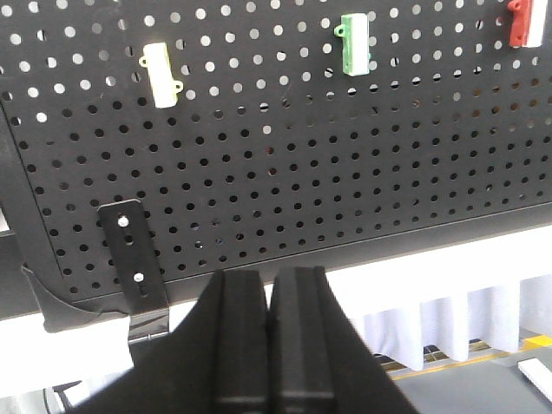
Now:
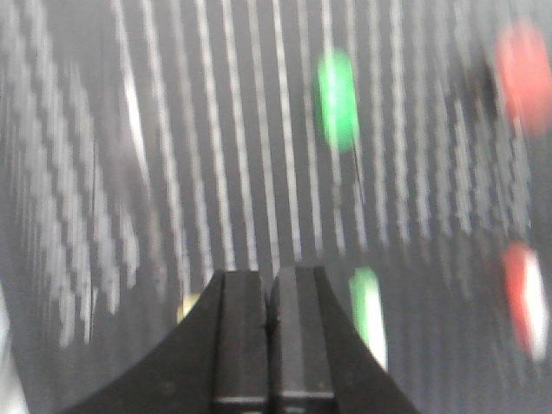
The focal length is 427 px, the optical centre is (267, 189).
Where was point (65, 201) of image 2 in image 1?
out of view
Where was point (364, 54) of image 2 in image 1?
out of view
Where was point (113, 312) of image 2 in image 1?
[59, 8]
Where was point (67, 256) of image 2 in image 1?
out of view
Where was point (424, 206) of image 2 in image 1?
out of view
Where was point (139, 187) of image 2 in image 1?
out of view
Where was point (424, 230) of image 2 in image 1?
out of view
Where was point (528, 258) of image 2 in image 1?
out of view
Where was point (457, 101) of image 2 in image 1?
out of view
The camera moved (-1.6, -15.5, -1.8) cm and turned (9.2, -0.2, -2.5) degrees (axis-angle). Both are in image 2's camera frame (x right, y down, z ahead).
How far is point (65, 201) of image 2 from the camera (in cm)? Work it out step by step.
In image 1: out of view, so can't triangulate
Depth ≈ 27.5 cm
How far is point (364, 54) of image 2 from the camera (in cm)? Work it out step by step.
In image 1: out of view, so can't triangulate
Depth ≈ 28.4 cm
